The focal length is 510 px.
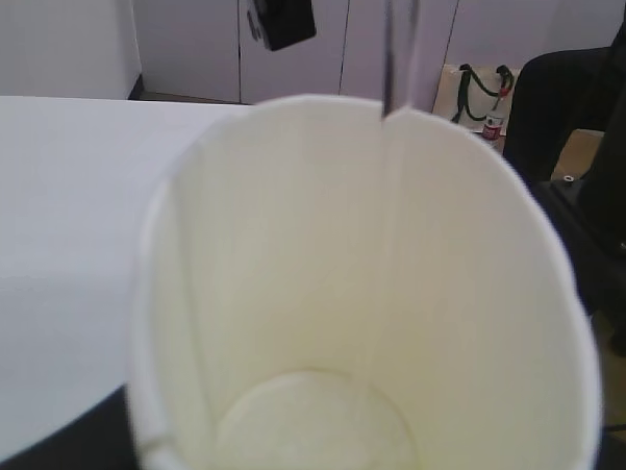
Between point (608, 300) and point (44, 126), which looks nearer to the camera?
point (608, 300)

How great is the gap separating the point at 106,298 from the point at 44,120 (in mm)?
232

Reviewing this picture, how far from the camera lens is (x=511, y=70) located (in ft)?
6.154

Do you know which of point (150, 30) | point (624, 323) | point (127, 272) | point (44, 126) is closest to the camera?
point (624, 323)

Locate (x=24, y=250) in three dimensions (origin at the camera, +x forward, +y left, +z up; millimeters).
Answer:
(315, 175, -9)

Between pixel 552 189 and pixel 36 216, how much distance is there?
1.097ft

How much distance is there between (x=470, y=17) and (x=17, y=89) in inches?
56.31

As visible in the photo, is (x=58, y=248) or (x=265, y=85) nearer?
(x=58, y=248)

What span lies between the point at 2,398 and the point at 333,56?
5.572 ft

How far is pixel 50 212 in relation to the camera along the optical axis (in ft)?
1.135

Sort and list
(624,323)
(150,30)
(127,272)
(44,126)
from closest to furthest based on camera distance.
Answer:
(624,323)
(127,272)
(44,126)
(150,30)

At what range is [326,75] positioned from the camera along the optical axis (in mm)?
1813

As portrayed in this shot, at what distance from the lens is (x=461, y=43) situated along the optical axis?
5.946ft

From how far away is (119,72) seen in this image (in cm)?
155.7

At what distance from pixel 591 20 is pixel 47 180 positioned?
1.960 meters

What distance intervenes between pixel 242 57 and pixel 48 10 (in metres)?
0.744

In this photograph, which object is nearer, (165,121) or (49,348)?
(49,348)

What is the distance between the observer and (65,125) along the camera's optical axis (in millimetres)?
436

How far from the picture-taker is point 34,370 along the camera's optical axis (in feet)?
0.823

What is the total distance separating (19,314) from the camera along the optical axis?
277 millimetres

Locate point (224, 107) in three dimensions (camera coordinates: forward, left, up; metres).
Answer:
(0.489, 0.085, 0.122)

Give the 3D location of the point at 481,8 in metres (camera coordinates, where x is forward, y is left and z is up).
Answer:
(1.743, -0.576, 0.773)

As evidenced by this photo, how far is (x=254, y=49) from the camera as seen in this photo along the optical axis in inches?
68.71
